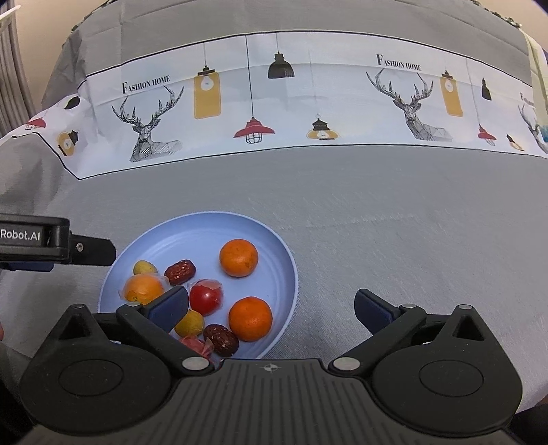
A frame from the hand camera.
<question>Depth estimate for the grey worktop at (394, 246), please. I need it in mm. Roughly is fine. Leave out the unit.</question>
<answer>270</answer>
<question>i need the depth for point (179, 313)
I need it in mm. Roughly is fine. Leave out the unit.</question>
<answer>118</answer>
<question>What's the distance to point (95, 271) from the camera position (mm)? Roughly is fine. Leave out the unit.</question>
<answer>271</answer>
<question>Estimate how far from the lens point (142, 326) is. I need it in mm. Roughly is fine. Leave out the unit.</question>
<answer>73</answer>
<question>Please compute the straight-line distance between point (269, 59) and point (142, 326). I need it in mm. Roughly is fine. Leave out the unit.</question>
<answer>578</answer>
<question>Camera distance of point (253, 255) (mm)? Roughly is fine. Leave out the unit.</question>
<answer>247</answer>
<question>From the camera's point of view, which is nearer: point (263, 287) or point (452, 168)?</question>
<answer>point (263, 287)</answer>
